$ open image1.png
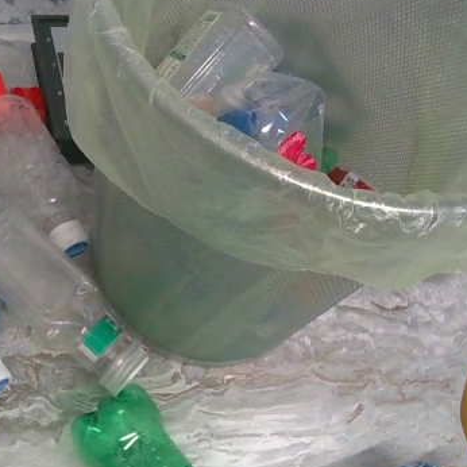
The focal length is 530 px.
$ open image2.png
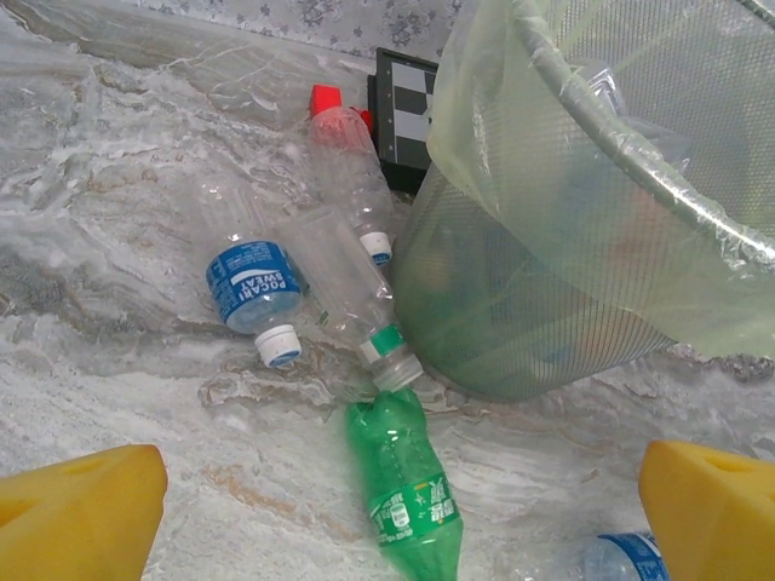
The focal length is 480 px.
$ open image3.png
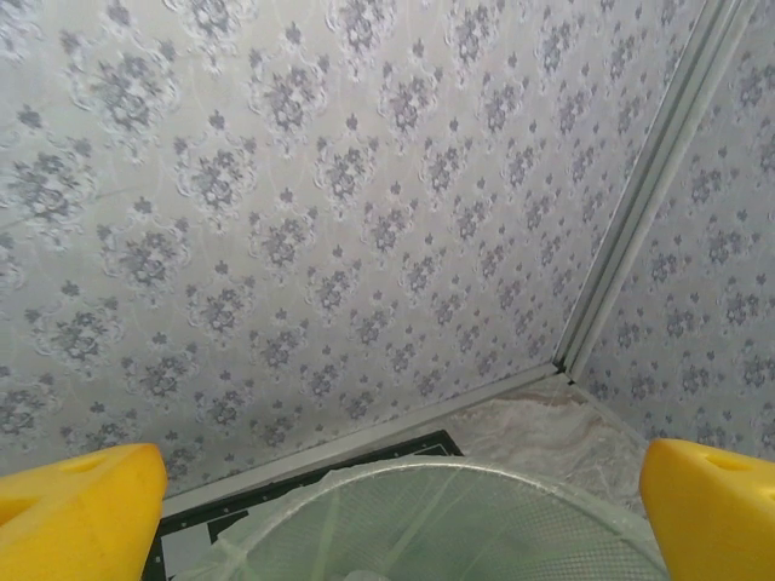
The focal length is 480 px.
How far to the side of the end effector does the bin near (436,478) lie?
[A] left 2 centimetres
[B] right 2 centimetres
B
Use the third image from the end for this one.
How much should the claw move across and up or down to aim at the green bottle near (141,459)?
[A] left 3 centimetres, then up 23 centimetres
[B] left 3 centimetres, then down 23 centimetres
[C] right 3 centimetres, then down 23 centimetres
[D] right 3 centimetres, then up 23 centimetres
B
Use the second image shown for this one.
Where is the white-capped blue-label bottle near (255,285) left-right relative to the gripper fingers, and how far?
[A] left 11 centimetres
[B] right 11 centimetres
A
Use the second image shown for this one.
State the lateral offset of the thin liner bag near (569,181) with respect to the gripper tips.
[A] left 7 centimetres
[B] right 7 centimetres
B
